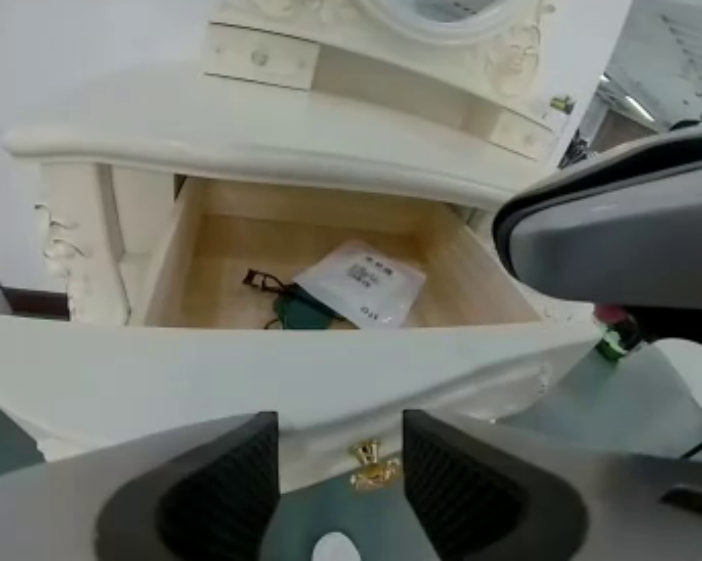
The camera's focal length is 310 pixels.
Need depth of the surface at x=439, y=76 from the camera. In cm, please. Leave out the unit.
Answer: 46.9
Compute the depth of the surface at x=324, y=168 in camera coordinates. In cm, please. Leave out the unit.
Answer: 23.4
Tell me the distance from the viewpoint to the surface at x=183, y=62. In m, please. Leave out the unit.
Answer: 0.448
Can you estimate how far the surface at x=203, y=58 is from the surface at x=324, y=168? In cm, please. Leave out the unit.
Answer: 34.3
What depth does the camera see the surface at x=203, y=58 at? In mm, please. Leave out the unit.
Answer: 371
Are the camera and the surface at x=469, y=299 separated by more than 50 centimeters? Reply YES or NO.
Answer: NO.
